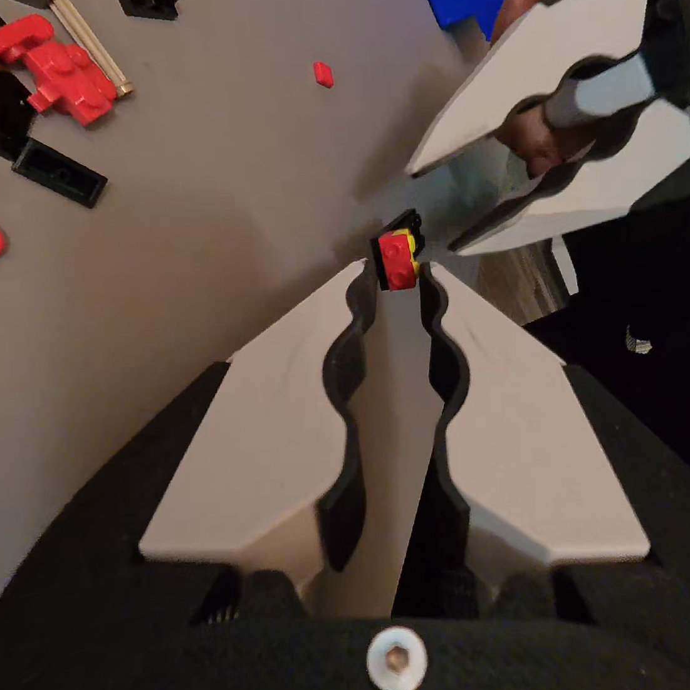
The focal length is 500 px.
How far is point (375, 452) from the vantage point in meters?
0.19

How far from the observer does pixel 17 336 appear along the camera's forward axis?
0.11m

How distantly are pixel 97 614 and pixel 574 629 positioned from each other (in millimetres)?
53

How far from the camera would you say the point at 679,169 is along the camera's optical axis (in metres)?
0.16

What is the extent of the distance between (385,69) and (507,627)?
25.8 centimetres

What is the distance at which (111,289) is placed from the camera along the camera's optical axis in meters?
0.12

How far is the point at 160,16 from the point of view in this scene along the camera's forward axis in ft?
0.47

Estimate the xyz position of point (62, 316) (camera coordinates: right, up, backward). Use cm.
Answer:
(-5.8, 0.7, -11.5)

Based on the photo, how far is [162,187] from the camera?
0.14 metres

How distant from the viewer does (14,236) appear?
110 millimetres

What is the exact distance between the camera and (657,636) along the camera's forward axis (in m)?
0.05

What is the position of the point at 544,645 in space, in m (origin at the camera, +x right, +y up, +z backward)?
(0.021, -0.030, -0.051)

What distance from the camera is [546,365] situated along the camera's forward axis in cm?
9.2

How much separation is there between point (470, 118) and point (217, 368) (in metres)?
0.10

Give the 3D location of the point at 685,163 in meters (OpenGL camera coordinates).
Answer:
(0.122, 0.065, -0.162)
